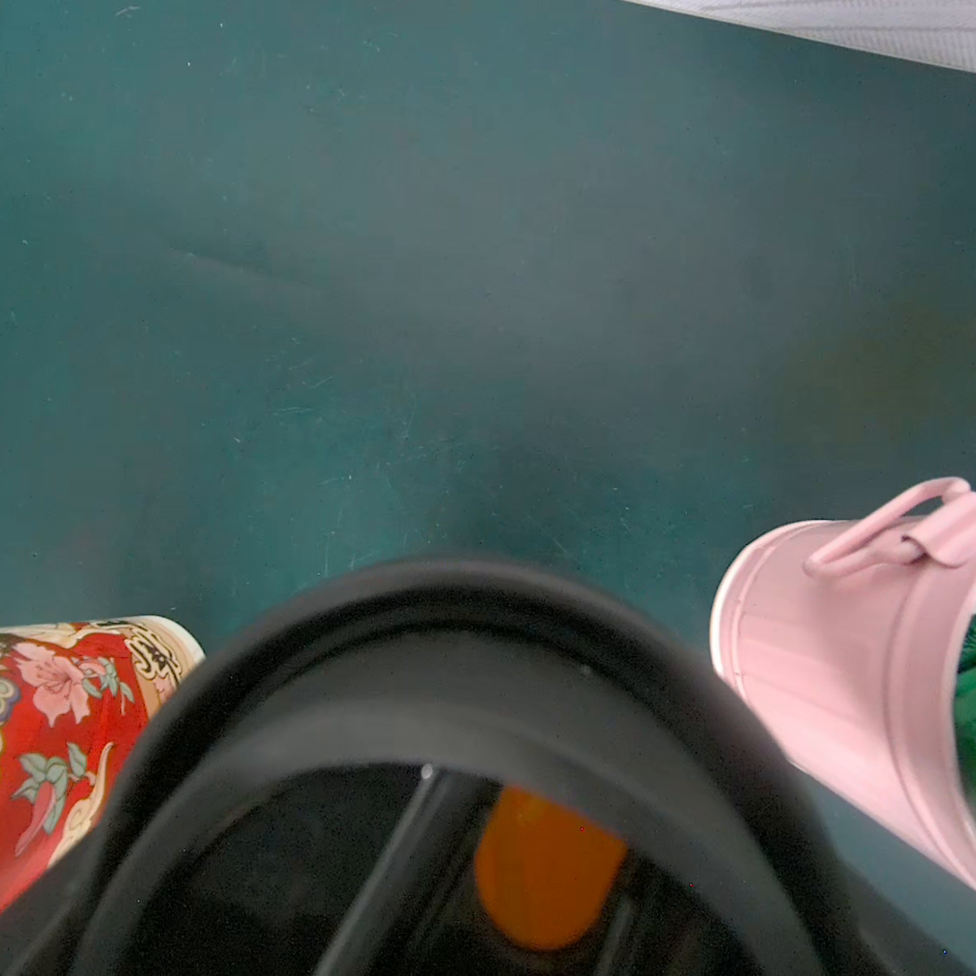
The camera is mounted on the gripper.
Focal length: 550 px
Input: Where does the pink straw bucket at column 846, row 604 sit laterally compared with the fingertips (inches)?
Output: From here, 4.5 inches to the right.
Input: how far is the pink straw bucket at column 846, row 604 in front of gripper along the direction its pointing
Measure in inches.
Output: Around 2.4 inches to go.
